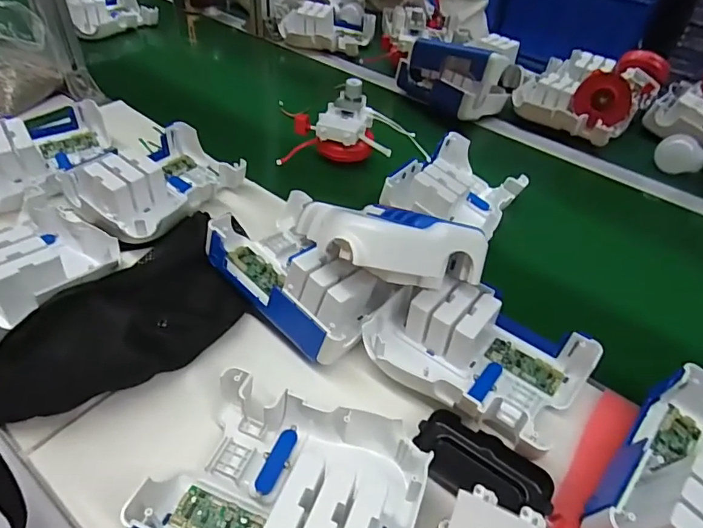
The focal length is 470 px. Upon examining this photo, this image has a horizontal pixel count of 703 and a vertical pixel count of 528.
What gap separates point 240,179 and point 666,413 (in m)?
0.537

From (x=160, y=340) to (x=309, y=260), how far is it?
156 millimetres

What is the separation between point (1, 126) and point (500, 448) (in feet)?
2.271

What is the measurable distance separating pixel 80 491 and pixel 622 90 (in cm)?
91.3

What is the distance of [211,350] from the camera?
1.501ft

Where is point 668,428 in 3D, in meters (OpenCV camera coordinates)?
(0.276, 0.143, 0.405)

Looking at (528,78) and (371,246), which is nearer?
(371,246)

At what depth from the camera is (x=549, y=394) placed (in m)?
0.437

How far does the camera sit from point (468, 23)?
129.2 cm

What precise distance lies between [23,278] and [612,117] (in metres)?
0.866

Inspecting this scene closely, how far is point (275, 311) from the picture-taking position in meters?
0.449

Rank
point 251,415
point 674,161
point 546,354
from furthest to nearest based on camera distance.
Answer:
point 674,161
point 546,354
point 251,415

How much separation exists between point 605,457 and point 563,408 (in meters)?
0.053

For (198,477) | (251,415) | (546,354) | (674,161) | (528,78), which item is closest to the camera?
(198,477)

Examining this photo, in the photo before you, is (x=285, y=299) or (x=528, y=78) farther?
(x=528, y=78)

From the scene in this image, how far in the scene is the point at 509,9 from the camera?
1.984m

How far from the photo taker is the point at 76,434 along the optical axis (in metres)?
0.402

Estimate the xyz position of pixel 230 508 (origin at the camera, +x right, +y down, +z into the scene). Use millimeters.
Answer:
(-91, 184, 353)

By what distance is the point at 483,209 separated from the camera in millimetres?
659

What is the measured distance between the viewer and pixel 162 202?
0.595 metres

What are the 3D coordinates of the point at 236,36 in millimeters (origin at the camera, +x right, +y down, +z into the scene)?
(-302, -598, 1252)

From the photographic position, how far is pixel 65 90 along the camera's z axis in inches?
32.03

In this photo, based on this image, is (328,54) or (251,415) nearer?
(251,415)
